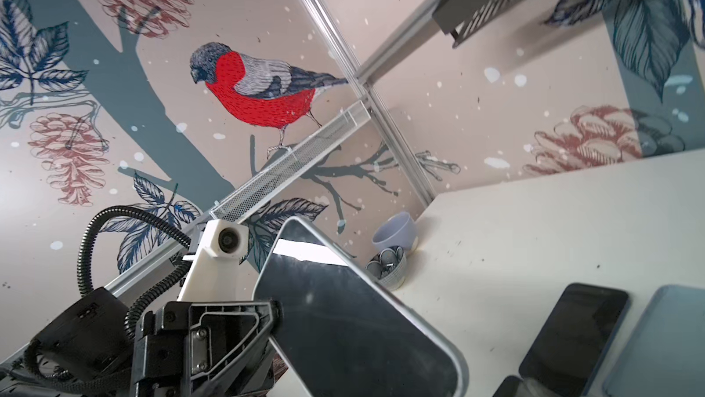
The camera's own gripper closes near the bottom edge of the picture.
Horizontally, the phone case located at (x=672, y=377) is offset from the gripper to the right.
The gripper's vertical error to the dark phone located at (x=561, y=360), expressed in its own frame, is 19.4 cm down.
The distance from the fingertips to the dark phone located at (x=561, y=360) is 34.1 cm.
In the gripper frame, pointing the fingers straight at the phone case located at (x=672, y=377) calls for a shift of 28.1 cm right and 15.3 cm down.
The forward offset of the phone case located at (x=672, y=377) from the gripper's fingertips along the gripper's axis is 12.0 cm.
